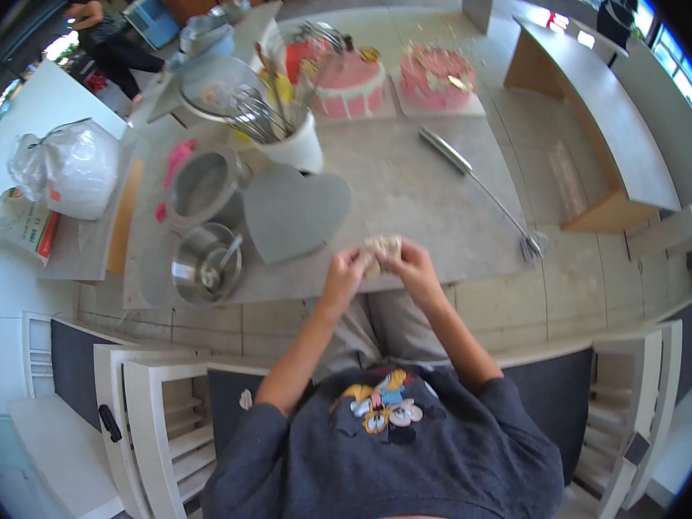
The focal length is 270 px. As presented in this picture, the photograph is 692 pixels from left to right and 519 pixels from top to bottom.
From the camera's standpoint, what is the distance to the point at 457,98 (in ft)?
1.54

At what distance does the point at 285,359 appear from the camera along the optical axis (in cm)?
36.3

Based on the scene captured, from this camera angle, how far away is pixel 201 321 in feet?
3.28

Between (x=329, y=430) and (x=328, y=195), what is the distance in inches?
12.95

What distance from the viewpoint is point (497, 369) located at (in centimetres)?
34.2

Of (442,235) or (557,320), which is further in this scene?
(557,320)

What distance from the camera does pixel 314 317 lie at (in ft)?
1.18

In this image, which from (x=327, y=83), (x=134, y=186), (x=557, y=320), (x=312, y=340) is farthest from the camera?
(x=557, y=320)

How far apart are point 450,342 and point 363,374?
15.5 cm

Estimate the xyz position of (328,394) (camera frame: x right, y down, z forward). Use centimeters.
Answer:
(-2.5, 20.1, 36.0)

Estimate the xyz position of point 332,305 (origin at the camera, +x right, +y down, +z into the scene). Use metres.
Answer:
(-0.018, 0.062, 0.354)

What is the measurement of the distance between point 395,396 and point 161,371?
0.52 meters

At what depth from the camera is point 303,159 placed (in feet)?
1.45

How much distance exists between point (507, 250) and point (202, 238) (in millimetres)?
577

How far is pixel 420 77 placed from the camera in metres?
0.46

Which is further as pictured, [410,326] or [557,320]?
[557,320]

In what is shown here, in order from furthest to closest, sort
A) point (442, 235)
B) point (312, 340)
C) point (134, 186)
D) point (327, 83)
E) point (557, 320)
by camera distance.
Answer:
point (557, 320) → point (134, 186) → point (327, 83) → point (442, 235) → point (312, 340)

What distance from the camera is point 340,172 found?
1.720 feet

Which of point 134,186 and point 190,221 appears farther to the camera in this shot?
point 134,186

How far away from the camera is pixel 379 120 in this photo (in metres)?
0.54

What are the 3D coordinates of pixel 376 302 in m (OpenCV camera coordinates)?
(0.060, 0.083, 0.509)

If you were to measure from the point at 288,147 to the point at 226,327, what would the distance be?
833 mm

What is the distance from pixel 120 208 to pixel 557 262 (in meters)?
1.63
